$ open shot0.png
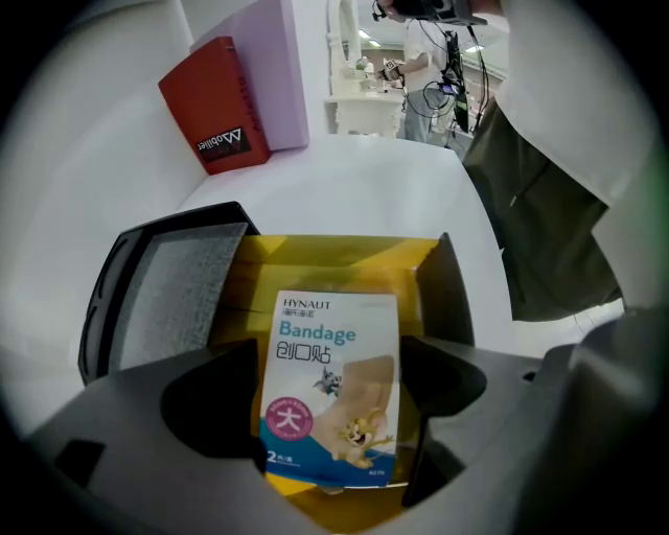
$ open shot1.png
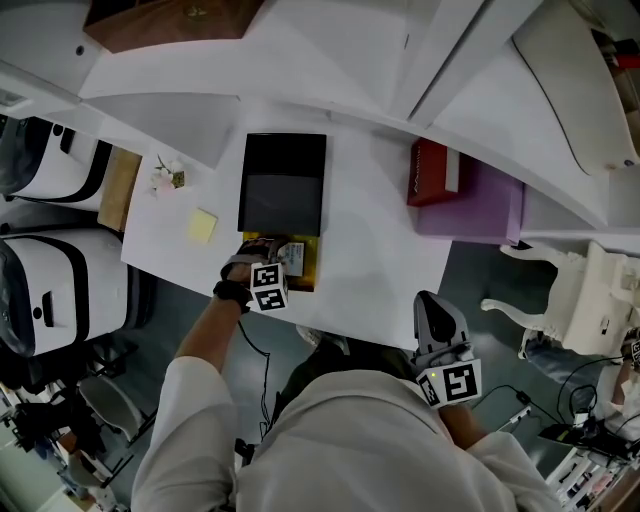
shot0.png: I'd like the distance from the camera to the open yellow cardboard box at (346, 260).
around 13.4 centimetres
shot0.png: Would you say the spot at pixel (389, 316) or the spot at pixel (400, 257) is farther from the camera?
the spot at pixel (400, 257)
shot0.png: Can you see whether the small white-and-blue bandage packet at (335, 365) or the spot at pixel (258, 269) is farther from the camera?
the spot at pixel (258, 269)
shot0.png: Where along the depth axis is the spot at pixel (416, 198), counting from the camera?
around 19.5 centimetres
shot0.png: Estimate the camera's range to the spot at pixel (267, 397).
around 8.1 centimetres
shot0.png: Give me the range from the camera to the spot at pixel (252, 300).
around 12.7 centimetres
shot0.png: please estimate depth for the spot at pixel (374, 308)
around 10.7 centimetres
